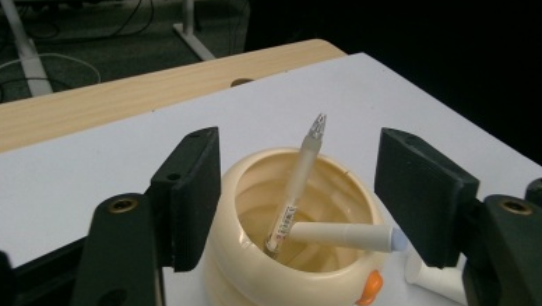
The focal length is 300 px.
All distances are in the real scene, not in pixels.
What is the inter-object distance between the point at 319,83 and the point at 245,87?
0.112m

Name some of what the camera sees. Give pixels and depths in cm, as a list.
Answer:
- translucent pen (299, 183): 18.6 cm
- white marker (345, 235): 15.4 cm

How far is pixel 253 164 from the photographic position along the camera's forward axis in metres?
0.181

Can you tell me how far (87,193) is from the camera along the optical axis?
0.254 m

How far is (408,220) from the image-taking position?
3.67 inches

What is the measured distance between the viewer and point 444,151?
382mm

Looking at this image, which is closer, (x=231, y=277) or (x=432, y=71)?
(x=231, y=277)

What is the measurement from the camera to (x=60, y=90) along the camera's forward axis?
1210mm

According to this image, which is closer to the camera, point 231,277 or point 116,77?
point 231,277

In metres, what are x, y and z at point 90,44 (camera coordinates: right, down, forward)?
(-0.876, -0.529, 1.461)

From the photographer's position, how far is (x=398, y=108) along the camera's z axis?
0.430 metres

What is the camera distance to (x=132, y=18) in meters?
1.702

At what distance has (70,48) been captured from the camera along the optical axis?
1.408 m

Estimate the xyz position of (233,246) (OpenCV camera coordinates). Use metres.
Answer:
(-0.018, 0.045, 0.147)

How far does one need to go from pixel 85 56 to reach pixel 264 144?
142.0 centimetres

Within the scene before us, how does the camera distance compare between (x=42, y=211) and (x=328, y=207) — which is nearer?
(x=328, y=207)

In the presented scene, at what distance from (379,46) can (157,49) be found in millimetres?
1123

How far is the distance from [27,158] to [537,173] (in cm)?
57.0
